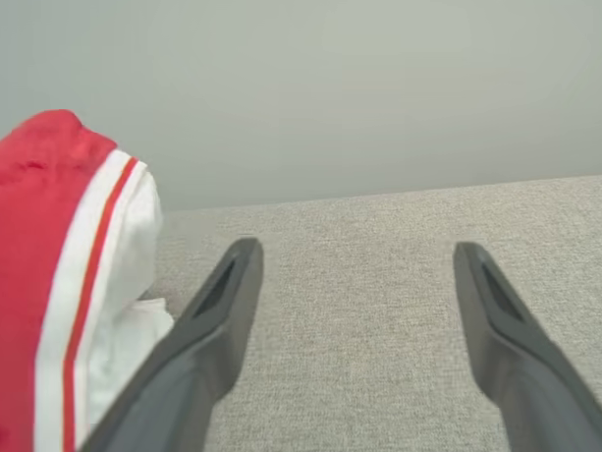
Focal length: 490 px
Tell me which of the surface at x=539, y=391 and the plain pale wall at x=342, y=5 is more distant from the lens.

plain pale wall at x=342, y=5

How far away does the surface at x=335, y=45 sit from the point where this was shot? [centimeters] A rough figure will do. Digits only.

53

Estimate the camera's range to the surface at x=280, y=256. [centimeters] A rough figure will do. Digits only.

33

